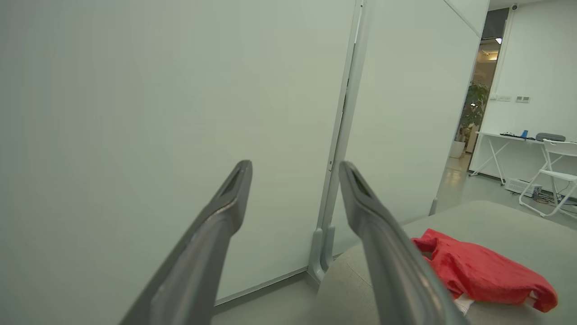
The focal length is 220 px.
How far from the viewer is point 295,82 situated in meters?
0.601

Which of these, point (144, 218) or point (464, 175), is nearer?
point (144, 218)

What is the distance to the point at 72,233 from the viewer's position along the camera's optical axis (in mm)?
403

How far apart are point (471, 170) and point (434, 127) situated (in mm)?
3374

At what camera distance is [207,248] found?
0.214ft

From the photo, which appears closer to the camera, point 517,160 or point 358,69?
point 358,69

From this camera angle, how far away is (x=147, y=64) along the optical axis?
1.316ft

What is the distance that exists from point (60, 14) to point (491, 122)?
469.9 cm

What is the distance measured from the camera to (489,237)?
25.27 inches

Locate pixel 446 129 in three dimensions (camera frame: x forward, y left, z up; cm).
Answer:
(122.6, -89.4, 14.4)

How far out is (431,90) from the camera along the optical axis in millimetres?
1023

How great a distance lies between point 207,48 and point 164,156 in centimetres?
24.5

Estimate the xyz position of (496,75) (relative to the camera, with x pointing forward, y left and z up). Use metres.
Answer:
(3.292, -3.244, 1.248)

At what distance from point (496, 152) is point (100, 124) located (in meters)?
4.525

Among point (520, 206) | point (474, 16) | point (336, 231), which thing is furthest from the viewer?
point (520, 206)

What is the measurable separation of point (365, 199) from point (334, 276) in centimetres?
52.9

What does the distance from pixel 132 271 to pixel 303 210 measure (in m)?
0.496

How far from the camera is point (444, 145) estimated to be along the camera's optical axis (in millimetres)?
1264

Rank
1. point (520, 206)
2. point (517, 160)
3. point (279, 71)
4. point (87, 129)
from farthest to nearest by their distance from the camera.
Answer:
point (517, 160) > point (520, 206) > point (279, 71) > point (87, 129)

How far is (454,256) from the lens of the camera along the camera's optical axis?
412mm

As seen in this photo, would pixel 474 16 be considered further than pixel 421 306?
Yes

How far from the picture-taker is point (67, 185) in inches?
15.06

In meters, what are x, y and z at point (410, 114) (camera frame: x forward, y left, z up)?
(0.977, -0.546, 0.181)
